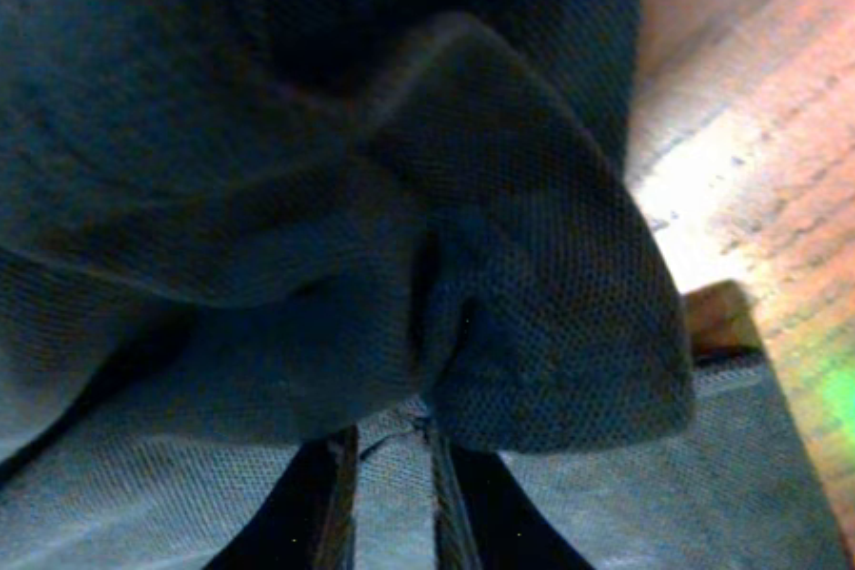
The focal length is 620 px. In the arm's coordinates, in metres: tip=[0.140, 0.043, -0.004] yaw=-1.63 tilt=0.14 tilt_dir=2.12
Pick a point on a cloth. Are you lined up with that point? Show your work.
Cloth: pixel (212, 208)
Going straight down, the gripper lands at: (391, 434)
Offset right in the image ≈ -0.022 m
Offset up in the image ≈ 0.042 m
Image right, in the arm's axes = (cos(yaw), sin(yaw)) = (cos(-1.63), sin(-1.63)) = (-0.059, -0.998)
Image up, in the arm's axes = (-sin(yaw), cos(yaw)) = (0.998, -0.059)
Move = offset right × image right + offset up × image up = -0.022 × (-0.059, -0.998) + 0.042 × (0.998, -0.059) = (0.043, 0.019) m
New position = tip + move = (0.140, 0.043) + (0.043, 0.019) = (0.183, 0.062) m
Length of the move = √(0.043² + 0.019²) = 0.047 m
Lined up (within 0.02 m)? 0.047 ≥ 0.02, so no
